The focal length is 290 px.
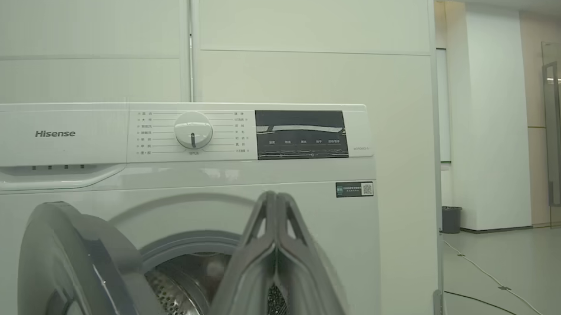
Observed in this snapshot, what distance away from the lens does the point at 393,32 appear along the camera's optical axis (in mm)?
950

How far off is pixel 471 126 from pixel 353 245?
2.646 meters

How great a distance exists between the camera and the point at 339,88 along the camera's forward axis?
922mm

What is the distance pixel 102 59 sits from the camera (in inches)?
31.30

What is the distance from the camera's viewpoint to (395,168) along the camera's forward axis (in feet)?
3.219

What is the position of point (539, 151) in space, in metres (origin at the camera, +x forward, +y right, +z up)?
(2.589, 2.396, 0.058)

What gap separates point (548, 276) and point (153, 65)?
2182mm

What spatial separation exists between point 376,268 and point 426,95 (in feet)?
2.492

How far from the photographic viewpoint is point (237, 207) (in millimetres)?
393

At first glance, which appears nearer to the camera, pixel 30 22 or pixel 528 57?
pixel 30 22

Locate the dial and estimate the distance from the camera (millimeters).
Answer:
(192,130), 389 millimeters

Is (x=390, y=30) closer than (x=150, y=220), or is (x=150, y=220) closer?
(x=150, y=220)

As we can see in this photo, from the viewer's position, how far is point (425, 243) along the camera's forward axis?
1.016 m

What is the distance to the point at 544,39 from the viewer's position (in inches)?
104.72

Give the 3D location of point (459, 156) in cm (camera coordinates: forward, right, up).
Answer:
(261.9, 164.5, 0.9)

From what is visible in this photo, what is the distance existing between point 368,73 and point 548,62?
2920 mm

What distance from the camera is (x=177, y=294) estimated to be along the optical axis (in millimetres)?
431

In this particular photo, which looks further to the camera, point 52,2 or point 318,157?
point 52,2
